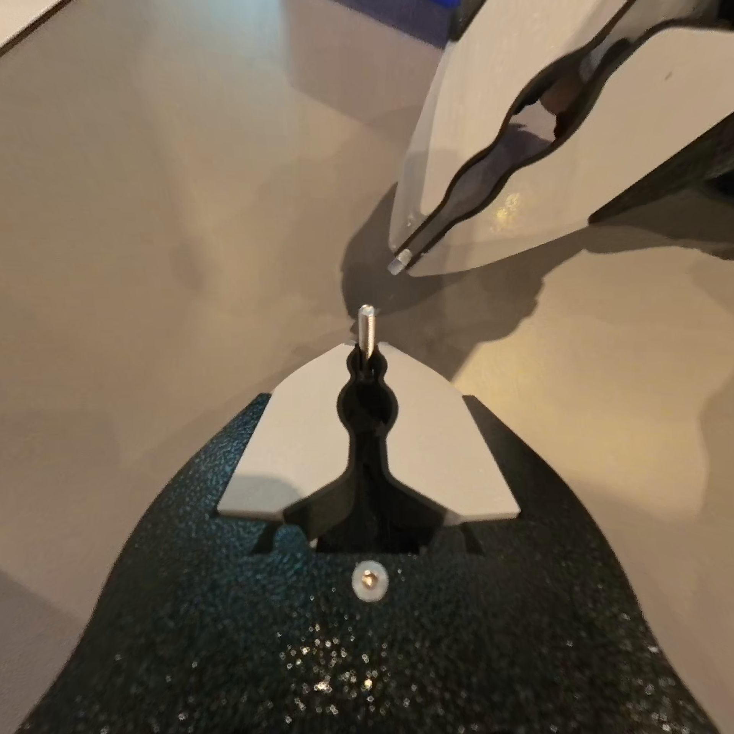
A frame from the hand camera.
Along the viewing direction, how far away is the point at (633,166)?
Looks like 3.2 inches.
Along the viewing direction, how far away is the point at (694,309)?
Looks like 6.4 inches.
Along the viewing direction, how far away is the point at (675,374)?
Looks like 6.0 inches.
Along the viewing direction, how far away is the point at (442,668)?
Looks like 1.6 inches.
Along the viewing direction, how far away is the point at (88,653)?
Looks like 1.8 inches.
Along the viewing direction, how far away is the point at (674,518)?
Looks like 5.3 inches.
What distance is there between the point at (130,90) and the point at (694,309)?
About 13.6 inches.
How long would a straight line from the point at (442,668) to the point at (88,653) be?
Looks like 2.0 inches.
